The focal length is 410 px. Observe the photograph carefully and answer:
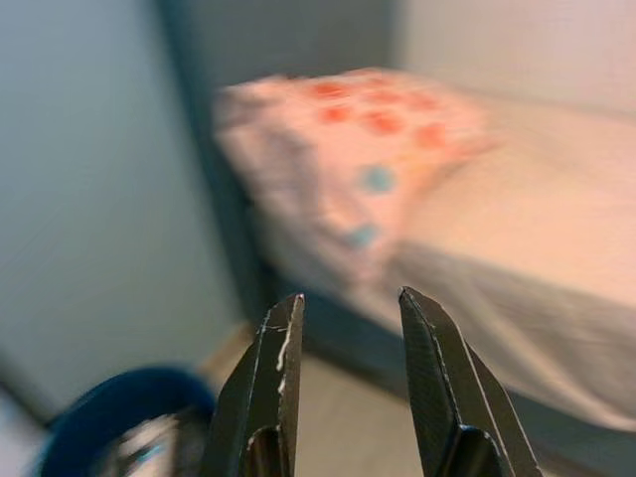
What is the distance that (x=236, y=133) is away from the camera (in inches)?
26.91

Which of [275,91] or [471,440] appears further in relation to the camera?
[275,91]

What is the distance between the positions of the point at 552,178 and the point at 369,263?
0.489 m

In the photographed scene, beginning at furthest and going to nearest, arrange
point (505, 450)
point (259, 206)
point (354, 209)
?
point (259, 206) > point (354, 209) > point (505, 450)

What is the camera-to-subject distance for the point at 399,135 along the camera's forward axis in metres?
0.706

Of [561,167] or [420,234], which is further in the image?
[561,167]

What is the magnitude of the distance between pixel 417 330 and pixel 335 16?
3.104 feet

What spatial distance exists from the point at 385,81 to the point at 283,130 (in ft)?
1.080

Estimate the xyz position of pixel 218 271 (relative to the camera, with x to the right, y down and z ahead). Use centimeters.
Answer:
(-24.3, 8.0, 96.1)

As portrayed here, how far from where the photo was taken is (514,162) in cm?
89.2

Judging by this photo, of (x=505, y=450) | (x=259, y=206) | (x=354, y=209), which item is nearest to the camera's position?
(x=505, y=450)

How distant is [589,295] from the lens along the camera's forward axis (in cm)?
57.2

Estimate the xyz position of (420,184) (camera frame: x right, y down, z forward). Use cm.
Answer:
(17.0, -9.2, 69.7)

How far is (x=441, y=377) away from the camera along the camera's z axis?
7.6 cm

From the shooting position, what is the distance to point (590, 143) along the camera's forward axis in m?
0.951

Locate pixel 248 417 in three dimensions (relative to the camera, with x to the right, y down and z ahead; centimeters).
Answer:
(-1.2, 3.1, 6.9)

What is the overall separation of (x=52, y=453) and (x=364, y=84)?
84.6 cm

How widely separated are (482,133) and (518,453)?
0.944 meters

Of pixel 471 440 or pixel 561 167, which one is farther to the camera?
pixel 561 167

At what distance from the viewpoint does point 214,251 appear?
0.922m

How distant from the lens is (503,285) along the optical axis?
2.057 ft

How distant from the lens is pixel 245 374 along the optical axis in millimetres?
79

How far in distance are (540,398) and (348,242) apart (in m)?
0.421
